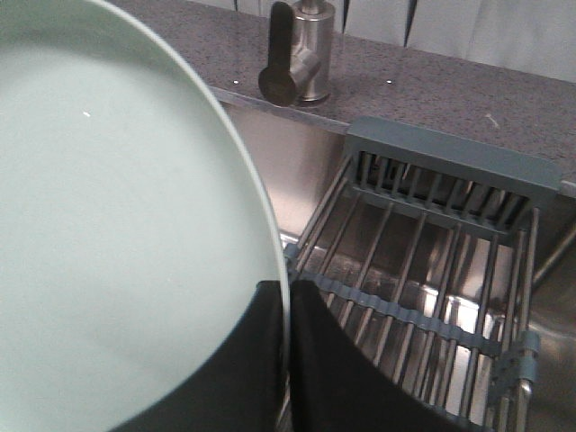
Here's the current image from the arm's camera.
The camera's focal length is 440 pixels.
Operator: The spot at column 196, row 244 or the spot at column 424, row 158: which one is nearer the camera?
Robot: The spot at column 196, row 244
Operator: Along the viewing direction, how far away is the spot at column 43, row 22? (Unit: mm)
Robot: Approx. 143 millimetres
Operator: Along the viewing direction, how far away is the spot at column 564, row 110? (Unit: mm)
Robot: Approx. 444 millimetres
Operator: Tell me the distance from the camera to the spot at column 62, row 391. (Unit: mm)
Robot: Approx. 152 millimetres
